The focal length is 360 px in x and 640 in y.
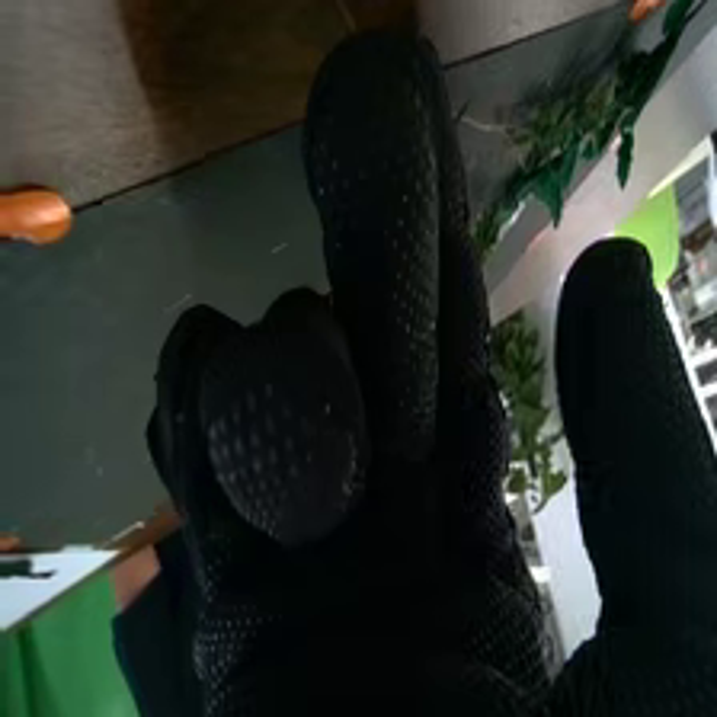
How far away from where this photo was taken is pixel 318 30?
0.295ft

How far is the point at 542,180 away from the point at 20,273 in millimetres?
223

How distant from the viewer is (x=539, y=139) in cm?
18.4

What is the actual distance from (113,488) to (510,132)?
0.268 metres

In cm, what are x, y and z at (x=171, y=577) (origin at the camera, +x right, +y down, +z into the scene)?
(-40.0, 26.1, 75.3)

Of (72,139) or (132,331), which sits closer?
(72,139)

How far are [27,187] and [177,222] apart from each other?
3.6cm

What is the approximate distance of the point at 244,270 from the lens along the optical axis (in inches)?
5.79

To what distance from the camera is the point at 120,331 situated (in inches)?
5.27

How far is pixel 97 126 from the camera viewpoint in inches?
3.15

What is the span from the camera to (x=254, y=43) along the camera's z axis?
0.276ft

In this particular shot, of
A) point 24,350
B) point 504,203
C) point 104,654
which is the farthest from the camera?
point 104,654

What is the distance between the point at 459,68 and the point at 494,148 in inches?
2.25

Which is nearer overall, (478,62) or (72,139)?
(72,139)

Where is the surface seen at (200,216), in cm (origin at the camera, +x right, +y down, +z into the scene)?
(-5.2, -2.5, 11.5)

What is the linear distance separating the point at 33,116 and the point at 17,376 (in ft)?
0.258

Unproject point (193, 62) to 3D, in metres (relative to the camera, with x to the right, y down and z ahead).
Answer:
(-0.038, -0.037, 0.081)

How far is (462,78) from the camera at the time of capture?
12.9 cm

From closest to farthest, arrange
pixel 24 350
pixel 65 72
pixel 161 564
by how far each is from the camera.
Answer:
pixel 65 72
pixel 24 350
pixel 161 564

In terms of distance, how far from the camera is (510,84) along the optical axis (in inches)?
5.79

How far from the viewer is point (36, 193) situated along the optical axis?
3.28 inches

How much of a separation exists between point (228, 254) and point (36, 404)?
0.271 ft
